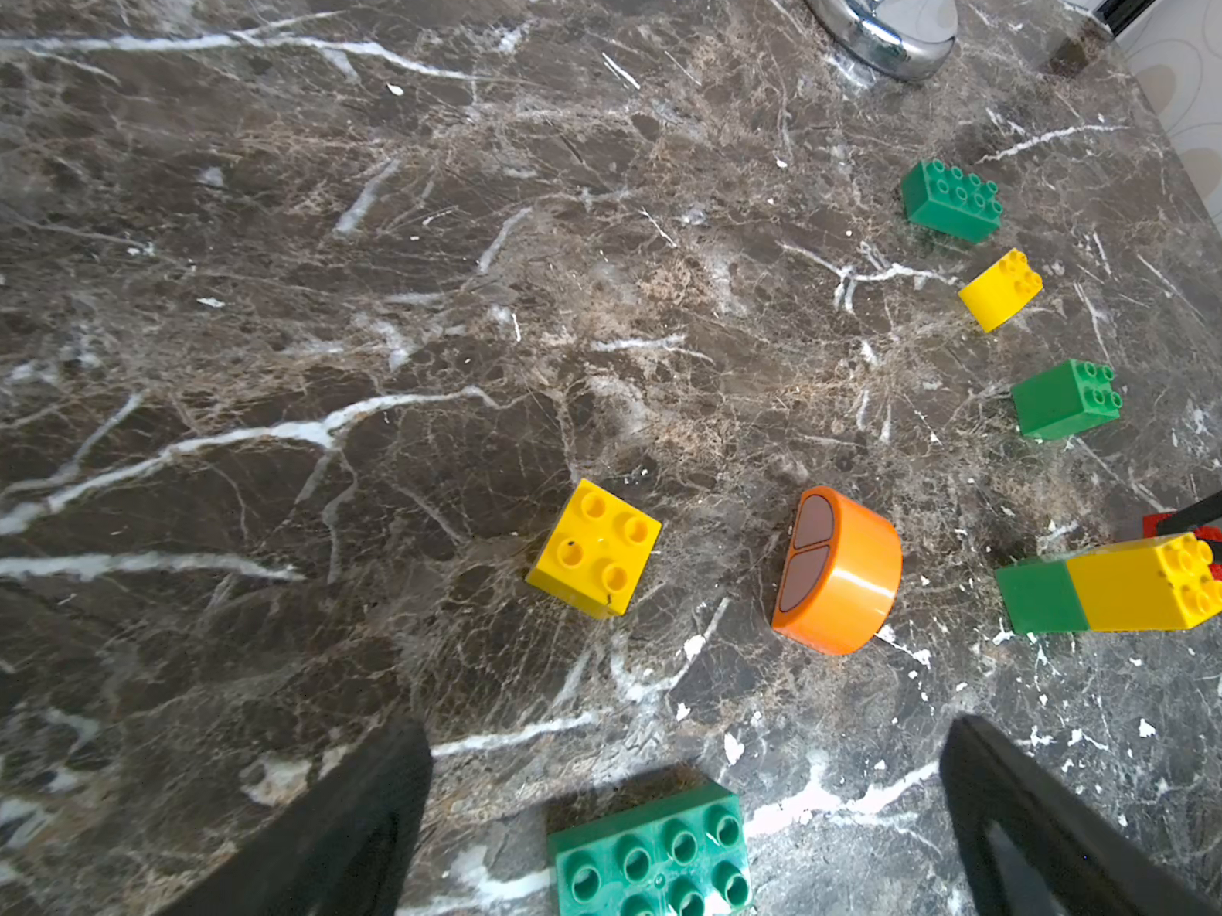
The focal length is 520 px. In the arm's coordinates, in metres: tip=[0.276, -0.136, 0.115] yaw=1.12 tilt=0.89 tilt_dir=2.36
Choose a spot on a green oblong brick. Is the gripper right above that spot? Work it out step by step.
Green oblong brick: pixel (655, 856)
Spot straight below the gripper: (576, 707)
Error right in the image ≈ 0.024 m
Error up in the image ≈ -0.041 m
Image right, in the arm's axes = (cos(yaw), sin(yaw)) = (cos(1.12), sin(1.12)) = (0.436, 0.900)
Image up, in the arm's axes = (-sin(yaw), cos(yaw)) = (-0.900, 0.436)
Move = error right × image right + error up × image up = 0.024 × (0.436, 0.900) + (-0.041) × (-0.900, 0.436) = (0.047, 0.004) m
New position = tip + move = (0.276, -0.136) + (0.047, 0.004) = (0.323, -0.132) m
Length of the move = √(0.047² + 0.004²) = 0.047 m
Lined up (within 0.02 m)? 0.047 ≥ 0.02, so no
